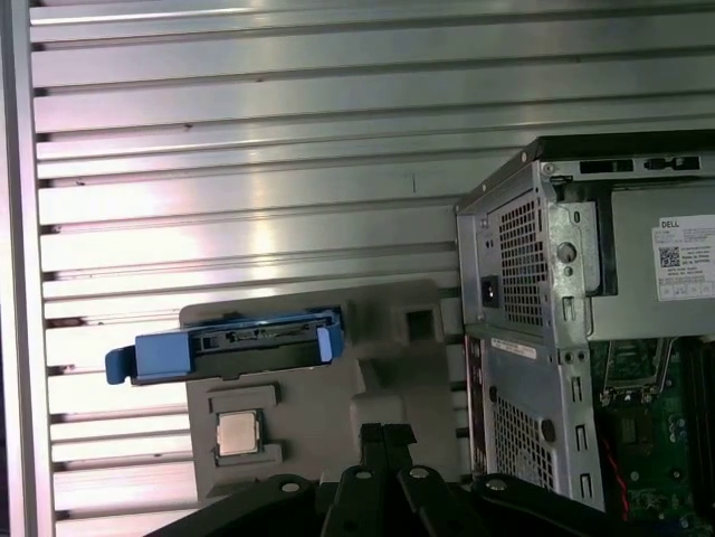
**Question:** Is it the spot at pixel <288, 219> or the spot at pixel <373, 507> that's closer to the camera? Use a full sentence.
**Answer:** Comparing the spot at pixel <288, 219> with the spot at pixel <373, 507>, the nearer to the camera is the spot at pixel <373, 507>.

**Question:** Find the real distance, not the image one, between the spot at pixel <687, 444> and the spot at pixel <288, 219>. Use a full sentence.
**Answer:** The spot at pixel <687, 444> and the spot at pixel <288, 219> sit about 38.0 centimetres from each other.

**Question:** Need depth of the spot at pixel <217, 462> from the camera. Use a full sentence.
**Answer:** The scene depth at the spot at pixel <217, 462> is 35.4 centimetres.

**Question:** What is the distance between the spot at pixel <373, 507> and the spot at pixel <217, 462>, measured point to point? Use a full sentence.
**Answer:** Going straight from the spot at pixel <373, 507> to the spot at pixel <217, 462> covers 30.1 centimetres.

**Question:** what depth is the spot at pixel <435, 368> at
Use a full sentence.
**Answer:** The distance from the camera to the spot at pixel <435, 368> is 37.3 centimetres.

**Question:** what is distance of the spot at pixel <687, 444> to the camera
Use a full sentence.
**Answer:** The image puts the spot at pixel <687, 444> at a depth of 36.1 centimetres.

